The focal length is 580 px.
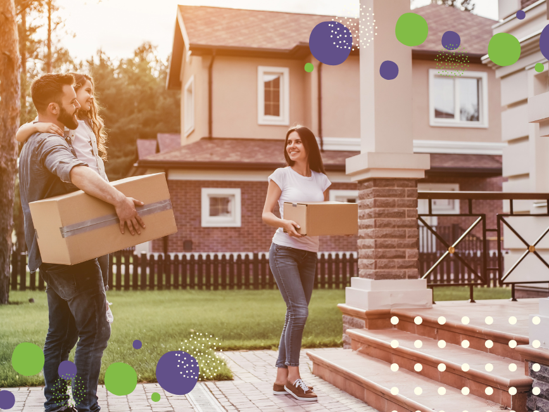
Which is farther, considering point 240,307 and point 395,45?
point 240,307

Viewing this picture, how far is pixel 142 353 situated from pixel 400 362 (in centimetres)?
275

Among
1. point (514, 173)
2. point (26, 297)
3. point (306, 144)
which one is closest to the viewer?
point (306, 144)

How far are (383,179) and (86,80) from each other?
349 centimetres

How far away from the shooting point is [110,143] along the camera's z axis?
38096 millimetres

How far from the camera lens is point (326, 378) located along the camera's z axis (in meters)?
5.35

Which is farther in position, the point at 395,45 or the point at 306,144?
the point at 395,45

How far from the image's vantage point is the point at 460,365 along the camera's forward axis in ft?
13.5

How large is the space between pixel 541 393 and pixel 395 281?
253cm

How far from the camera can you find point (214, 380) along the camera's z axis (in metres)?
5.27

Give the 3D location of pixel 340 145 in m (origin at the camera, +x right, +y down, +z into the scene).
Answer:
(2.20, -2.02, 19.46)

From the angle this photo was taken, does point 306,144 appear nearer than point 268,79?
Yes

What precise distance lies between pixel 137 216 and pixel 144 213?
8 centimetres

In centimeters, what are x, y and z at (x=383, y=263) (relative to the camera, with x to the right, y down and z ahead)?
(111, 59, 595)

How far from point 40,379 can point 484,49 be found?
19407mm

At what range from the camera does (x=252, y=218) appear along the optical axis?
18113 millimetres

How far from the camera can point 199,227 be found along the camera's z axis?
1773 centimetres

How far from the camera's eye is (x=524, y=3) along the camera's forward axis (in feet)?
30.5

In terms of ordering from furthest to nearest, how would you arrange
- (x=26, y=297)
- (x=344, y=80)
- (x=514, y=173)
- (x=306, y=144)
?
(x=344, y=80) > (x=26, y=297) > (x=514, y=173) > (x=306, y=144)

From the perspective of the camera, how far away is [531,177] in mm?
9039

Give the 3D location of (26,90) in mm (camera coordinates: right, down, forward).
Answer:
(-8977, -4157, 20735)

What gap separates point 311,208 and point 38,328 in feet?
16.8

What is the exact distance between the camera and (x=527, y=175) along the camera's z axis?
31.0 ft
